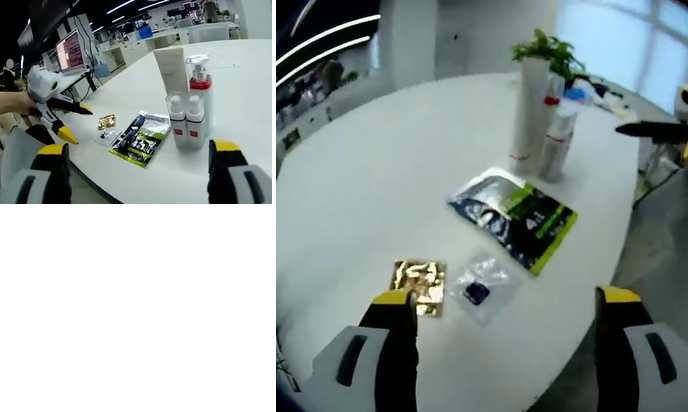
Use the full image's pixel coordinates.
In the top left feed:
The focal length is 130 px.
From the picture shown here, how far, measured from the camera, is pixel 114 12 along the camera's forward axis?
15.123 ft

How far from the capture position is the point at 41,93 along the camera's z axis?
0.764 feet

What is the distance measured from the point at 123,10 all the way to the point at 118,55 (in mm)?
2794

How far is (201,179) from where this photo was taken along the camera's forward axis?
0.167 metres

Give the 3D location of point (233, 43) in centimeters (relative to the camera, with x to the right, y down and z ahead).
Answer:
(71.7, -40.6, 66.3)

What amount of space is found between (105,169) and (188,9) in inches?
202.04

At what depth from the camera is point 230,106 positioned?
272 mm

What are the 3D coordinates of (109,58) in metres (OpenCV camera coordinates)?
(-0.814, -1.294, 3.619)

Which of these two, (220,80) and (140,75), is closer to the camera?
(220,80)

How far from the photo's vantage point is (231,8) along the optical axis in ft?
9.592

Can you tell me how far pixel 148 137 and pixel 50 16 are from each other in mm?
706

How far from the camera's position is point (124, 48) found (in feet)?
9.790

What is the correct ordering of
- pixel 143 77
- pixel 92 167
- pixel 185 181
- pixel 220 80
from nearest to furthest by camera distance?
pixel 185 181 → pixel 92 167 → pixel 220 80 → pixel 143 77

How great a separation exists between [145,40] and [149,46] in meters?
0.175

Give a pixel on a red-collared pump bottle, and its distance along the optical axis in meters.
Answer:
(199, 87), 0.187 meters

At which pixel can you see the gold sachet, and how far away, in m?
(107, 121), 0.418 m

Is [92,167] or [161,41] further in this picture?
[161,41]

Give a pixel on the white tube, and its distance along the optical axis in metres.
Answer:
[172, 71], 0.211 metres

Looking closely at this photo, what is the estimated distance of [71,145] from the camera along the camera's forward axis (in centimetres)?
36.2

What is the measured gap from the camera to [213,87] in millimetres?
366

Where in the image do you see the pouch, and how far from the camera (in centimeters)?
(142,139), 30.0 centimeters
